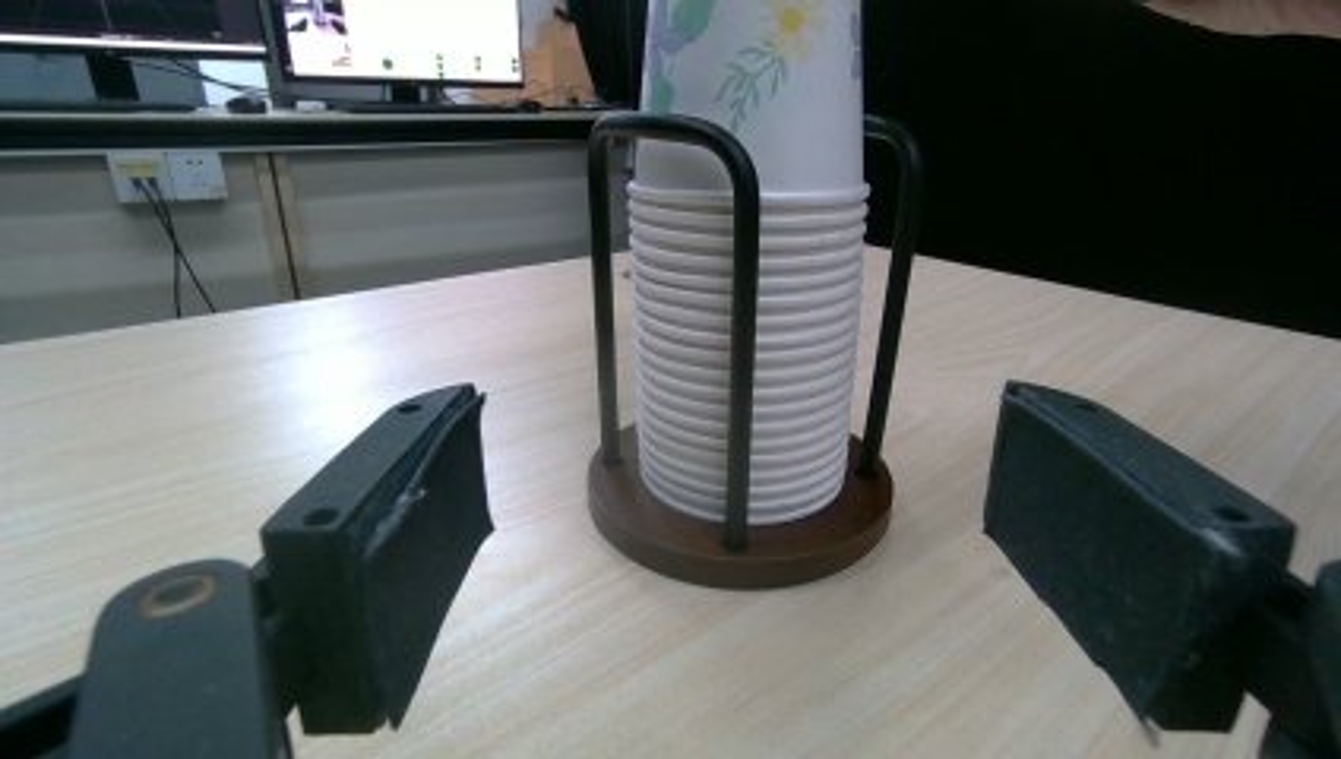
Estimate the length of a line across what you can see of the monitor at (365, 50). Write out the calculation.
Physical size ≈ 56.1 cm
Endpoints: (279, 50), (520, 50)
Apparent size = 520 − 279 = 241 px
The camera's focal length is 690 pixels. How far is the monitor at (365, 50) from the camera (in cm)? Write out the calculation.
Depth = focal length × physical size / apparent size = 690 × 56.1 / 241 = 160.6 cm
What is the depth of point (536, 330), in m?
0.419
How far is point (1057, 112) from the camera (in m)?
0.690
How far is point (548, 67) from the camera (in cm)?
188.0
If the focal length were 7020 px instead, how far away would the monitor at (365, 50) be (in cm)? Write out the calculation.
Depth = focal length × physical size / apparent size = 7020 × 56.1 / 241 = 1634.1 cm
